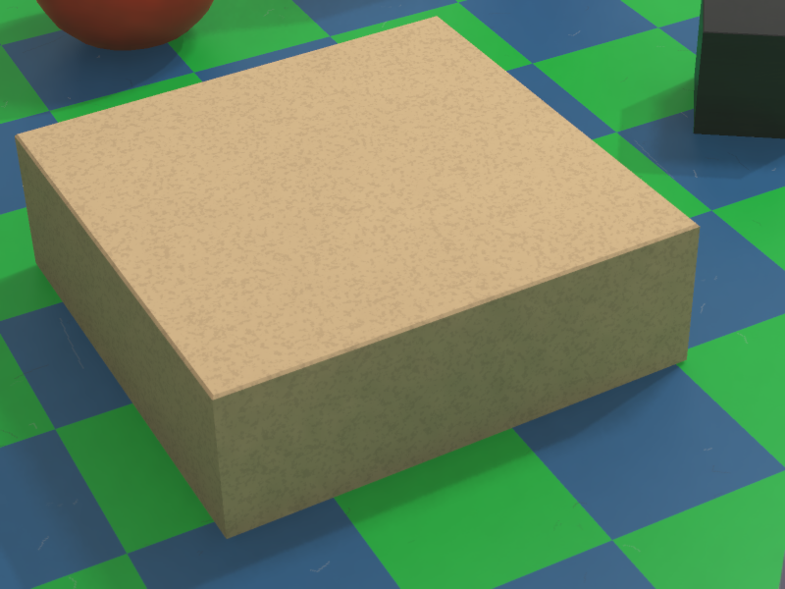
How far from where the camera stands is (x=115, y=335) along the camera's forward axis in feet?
1.751

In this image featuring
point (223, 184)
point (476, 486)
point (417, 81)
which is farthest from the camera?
point (417, 81)

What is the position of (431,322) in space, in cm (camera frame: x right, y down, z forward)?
(1.1, 0.8, 48.8)

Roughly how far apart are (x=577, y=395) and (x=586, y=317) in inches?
1.12

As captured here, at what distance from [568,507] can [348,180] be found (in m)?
0.121

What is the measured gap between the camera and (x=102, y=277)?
52.6 cm

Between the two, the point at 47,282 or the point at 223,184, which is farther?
the point at 47,282

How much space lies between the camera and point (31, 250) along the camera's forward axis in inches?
23.91

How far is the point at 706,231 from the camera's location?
0.609 metres

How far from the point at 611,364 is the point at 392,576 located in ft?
0.331

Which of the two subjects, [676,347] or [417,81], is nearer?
[676,347]

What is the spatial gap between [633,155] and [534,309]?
15.9 centimetres

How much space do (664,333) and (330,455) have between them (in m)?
0.113

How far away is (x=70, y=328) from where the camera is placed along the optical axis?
57.2 centimetres

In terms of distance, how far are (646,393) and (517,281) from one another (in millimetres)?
66

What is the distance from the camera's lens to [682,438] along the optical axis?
1.719 ft

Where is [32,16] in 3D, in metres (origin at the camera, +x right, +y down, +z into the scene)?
(-0.149, -0.115, 0.744)

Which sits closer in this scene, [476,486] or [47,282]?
[476,486]

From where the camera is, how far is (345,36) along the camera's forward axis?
2.376ft

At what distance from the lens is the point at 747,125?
654mm

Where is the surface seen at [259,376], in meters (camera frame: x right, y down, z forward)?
(-0.035, 0.021, 0.470)

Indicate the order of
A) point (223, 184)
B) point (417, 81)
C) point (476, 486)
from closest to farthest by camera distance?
point (476, 486)
point (223, 184)
point (417, 81)

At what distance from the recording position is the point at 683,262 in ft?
1.730
